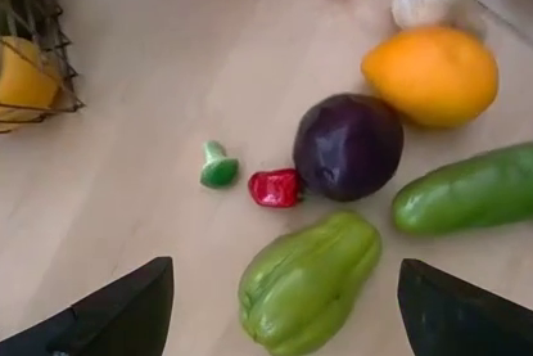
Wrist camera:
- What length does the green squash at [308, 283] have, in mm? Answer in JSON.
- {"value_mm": 98}
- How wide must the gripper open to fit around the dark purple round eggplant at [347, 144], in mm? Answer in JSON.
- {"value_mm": 64}
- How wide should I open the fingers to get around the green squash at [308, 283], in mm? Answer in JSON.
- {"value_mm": 64}
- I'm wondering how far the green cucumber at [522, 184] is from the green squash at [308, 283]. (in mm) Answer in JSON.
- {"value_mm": 136}
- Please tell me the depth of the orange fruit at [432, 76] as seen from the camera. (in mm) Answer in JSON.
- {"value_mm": 235}
